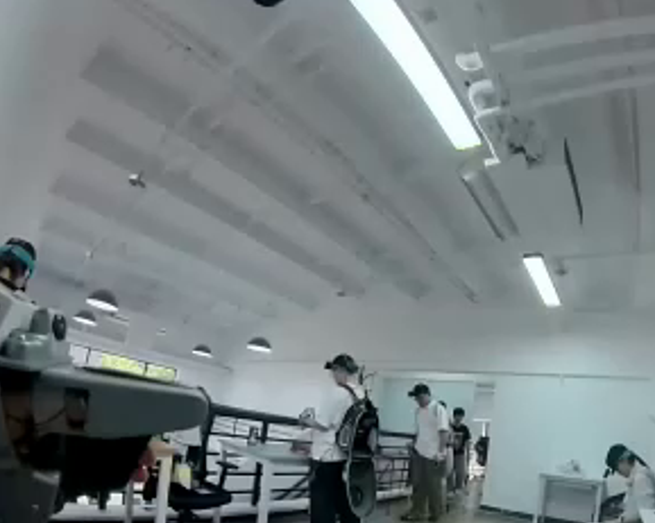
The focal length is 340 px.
The surface at (628, 216) sits 7.5 ft from the camera.
In the depth comparison of the surface at (576, 472) and the surface at (604, 336), the closer one is the surface at (576, 472).
The surface at (415, 363) has a depth from the camera of 16.7 ft.
